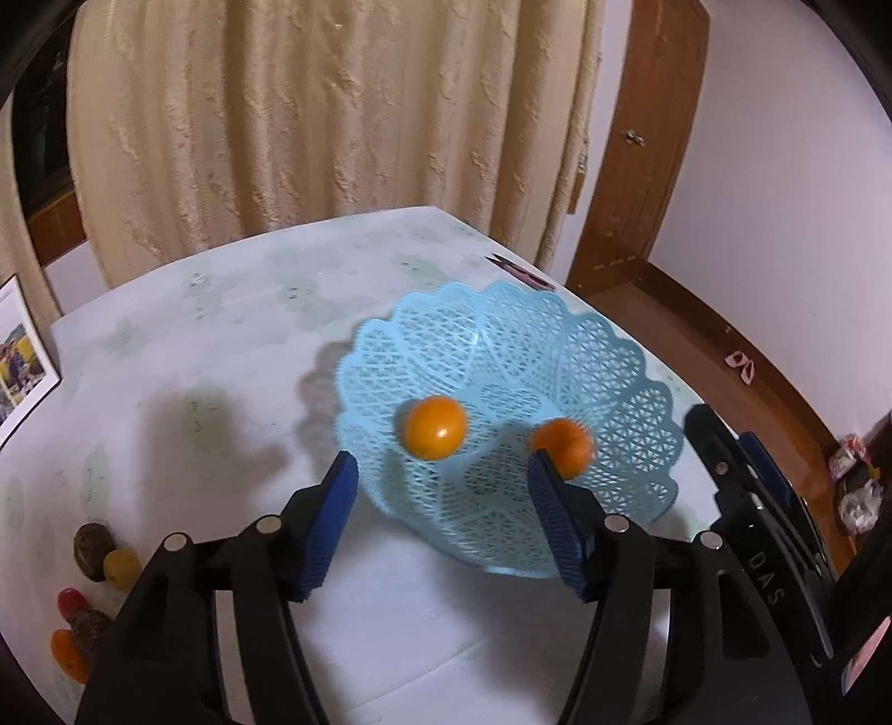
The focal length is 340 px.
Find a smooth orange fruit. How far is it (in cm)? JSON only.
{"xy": [435, 426], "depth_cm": 19.2}
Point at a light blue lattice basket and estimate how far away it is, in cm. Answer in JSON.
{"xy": [503, 348], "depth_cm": 27.3}
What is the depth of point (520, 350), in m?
0.273
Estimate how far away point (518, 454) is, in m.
0.219
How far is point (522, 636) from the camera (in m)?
0.139
